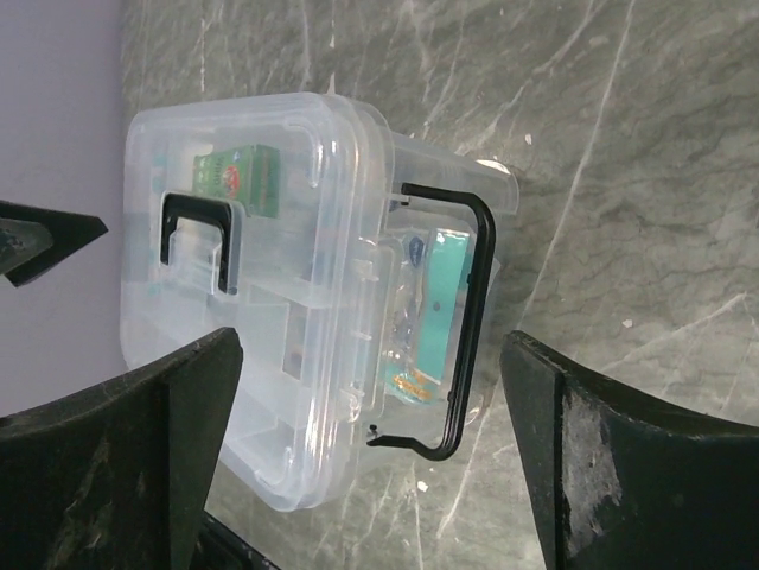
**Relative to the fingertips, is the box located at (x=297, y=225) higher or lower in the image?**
Higher.

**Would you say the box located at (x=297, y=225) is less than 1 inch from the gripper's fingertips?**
No.

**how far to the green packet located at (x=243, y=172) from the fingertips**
About 4.3 inches.

